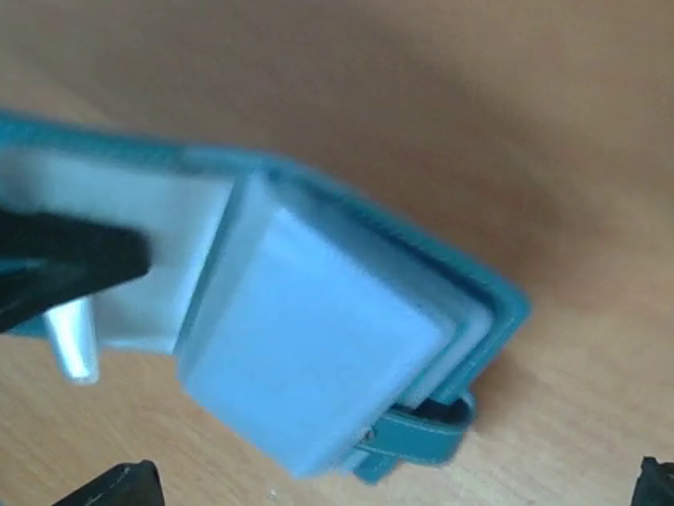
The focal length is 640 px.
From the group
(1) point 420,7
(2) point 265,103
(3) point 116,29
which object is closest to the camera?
(1) point 420,7

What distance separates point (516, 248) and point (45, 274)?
0.142m

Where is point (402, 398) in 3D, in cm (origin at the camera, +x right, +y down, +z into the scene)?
(1.9, 4.2, 18.0)

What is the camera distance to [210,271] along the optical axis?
18.3cm

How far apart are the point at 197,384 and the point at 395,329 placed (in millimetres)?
80

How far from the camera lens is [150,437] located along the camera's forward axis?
29.4 cm

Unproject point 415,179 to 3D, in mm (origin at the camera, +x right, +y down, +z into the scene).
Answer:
(29, -26, 229)

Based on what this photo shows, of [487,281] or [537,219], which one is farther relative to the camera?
[537,219]

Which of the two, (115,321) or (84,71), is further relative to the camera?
(84,71)

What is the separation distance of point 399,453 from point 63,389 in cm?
20.9

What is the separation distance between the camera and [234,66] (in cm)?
28.0

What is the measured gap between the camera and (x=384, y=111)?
23.8 cm

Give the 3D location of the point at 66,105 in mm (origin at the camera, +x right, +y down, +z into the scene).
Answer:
(-139, -76, 342)

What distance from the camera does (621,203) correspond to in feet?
0.623

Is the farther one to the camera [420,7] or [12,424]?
[12,424]

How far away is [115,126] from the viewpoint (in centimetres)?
32.1

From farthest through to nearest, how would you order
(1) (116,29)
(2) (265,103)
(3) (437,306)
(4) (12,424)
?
1. (4) (12,424)
2. (1) (116,29)
3. (2) (265,103)
4. (3) (437,306)

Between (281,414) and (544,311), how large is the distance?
8.9cm

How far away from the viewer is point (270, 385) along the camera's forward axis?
0.617ft

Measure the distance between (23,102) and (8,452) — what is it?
0.190m

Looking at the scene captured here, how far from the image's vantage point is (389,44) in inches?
9.41

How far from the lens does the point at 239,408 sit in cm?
20.0

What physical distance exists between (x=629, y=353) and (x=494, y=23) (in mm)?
120
